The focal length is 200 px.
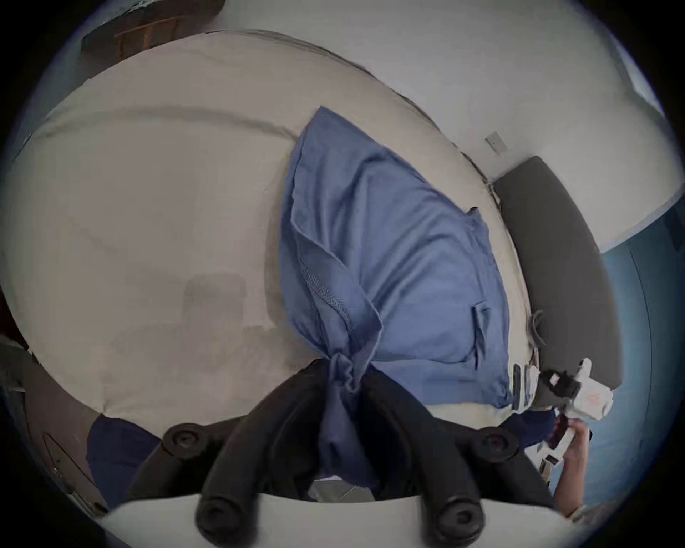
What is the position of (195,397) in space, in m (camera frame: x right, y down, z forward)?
(-0.120, 0.101, 0.116)

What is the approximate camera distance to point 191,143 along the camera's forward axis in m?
0.176

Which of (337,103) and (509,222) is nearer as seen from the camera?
(337,103)

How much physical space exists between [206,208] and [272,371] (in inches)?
6.75

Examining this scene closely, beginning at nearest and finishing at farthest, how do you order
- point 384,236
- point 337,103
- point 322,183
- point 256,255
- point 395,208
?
point 256,255
point 322,183
point 384,236
point 395,208
point 337,103

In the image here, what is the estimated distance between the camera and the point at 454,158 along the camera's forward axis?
810mm

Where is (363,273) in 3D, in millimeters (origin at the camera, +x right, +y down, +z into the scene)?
(24, -1, 241)

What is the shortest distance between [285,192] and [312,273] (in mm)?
112

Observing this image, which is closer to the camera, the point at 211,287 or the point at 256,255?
the point at 211,287

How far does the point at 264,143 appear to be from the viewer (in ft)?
0.769

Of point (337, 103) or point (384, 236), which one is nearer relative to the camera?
point (384, 236)

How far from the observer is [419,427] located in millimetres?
54

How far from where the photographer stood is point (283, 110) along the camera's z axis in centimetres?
28.4

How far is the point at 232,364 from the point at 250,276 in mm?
81

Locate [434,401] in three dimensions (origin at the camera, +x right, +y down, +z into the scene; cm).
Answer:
(12.5, 17.4, 22.3)

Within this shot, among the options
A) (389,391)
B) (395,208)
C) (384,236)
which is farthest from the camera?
(395,208)

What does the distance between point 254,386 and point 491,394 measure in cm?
47.3

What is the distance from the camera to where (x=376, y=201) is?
302mm

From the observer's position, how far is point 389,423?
61 mm

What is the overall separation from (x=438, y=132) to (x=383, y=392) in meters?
1.334

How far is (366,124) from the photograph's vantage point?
1.388ft

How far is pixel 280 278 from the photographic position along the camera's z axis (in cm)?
18.2

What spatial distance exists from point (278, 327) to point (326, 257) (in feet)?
0.250
